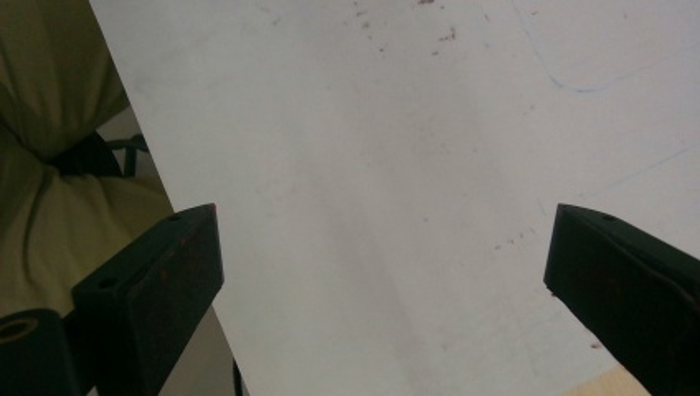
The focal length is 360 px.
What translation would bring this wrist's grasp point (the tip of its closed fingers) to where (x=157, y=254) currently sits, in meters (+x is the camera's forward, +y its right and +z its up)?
(-0.044, -0.046, -0.005)

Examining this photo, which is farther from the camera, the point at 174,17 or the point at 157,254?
the point at 174,17

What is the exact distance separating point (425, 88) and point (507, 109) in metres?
0.07

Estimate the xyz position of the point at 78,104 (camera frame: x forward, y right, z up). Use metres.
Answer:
(0.413, -0.315, 0.107)

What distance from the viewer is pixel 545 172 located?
0.27 metres

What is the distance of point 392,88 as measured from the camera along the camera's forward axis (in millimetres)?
271

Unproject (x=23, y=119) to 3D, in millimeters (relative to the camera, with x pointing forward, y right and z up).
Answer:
(381, -348, 83)

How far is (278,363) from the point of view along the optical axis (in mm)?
252

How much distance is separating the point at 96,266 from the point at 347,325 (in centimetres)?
26.1

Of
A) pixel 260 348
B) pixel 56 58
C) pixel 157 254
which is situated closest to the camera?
pixel 157 254

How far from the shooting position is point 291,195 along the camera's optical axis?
26.2cm

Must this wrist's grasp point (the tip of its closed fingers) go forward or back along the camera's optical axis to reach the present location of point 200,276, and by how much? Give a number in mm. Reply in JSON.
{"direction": "back", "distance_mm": 30}

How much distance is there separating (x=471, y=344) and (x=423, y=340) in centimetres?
3.5

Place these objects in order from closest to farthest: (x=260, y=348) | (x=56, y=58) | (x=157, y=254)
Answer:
1. (x=157, y=254)
2. (x=260, y=348)
3. (x=56, y=58)

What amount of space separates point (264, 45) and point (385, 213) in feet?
0.51

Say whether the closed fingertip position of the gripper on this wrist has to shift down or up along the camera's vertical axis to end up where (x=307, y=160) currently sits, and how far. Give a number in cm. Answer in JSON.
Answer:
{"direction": "up", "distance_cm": 3.3}

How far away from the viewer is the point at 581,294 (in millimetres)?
83

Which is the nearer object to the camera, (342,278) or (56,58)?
(342,278)

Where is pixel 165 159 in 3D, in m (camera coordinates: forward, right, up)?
(0.261, -0.134, 0.028)

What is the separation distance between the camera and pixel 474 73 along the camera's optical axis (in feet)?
0.90

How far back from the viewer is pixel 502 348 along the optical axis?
25.9 centimetres

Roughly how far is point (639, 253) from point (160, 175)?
0.27 meters

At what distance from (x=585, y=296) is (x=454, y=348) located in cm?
19.7

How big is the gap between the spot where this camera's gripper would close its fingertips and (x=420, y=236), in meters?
0.16

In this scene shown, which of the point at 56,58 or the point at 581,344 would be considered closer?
the point at 581,344

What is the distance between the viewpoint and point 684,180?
0.900ft

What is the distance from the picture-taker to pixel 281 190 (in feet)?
0.86
